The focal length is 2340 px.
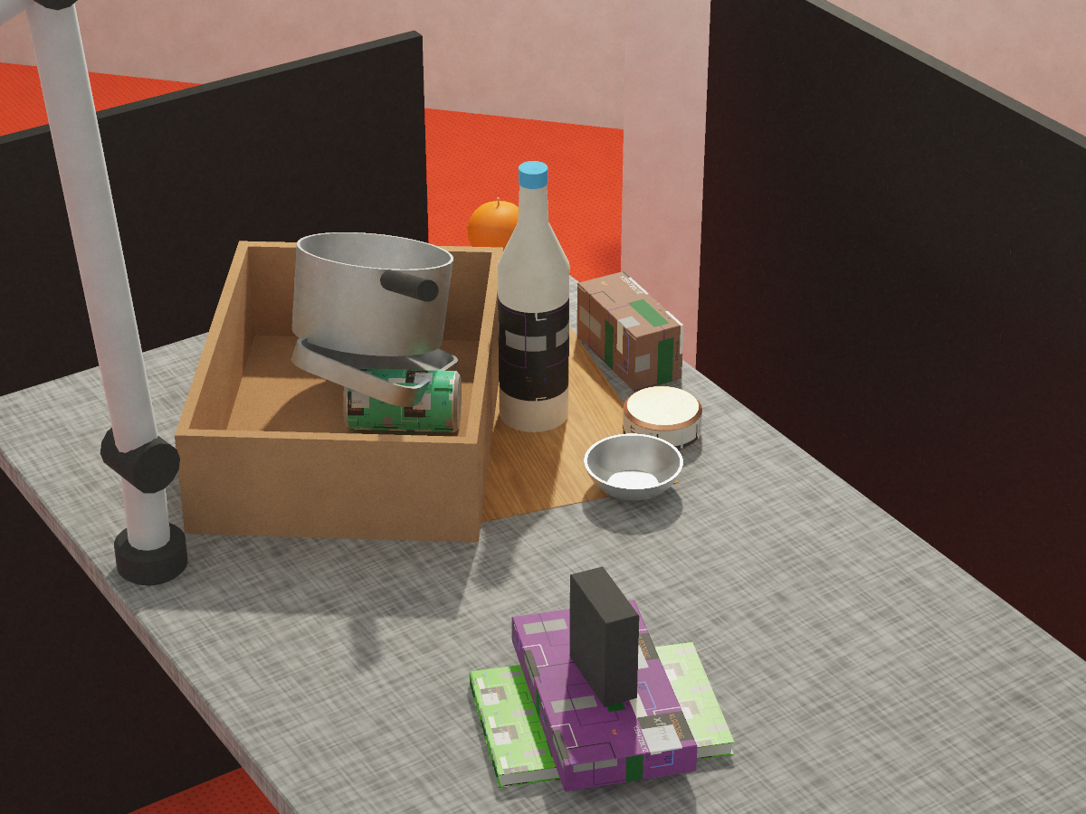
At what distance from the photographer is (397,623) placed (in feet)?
7.39

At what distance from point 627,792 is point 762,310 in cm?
110.4

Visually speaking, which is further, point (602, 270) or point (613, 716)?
point (602, 270)

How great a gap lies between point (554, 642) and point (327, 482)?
0.32m

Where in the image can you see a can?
(663, 415)

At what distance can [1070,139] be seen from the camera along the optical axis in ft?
8.02

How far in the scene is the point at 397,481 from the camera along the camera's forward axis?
91.62 inches

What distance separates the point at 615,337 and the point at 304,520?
452 mm

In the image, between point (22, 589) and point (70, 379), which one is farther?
point (22, 589)

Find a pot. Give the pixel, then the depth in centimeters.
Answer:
[371, 295], 245.4 centimeters

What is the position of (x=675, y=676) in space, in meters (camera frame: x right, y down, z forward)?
(0.123, 0.250, 2.161)

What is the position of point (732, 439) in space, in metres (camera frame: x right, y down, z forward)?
(0.205, 0.035, 2.523)

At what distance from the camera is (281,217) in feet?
9.84

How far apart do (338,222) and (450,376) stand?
617 millimetres

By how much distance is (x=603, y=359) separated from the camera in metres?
2.65

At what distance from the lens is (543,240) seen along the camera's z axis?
242.8 centimetres

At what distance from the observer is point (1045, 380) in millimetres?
2591

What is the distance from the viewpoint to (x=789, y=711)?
2.14 metres

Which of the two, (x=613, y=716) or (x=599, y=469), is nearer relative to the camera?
(x=613, y=716)
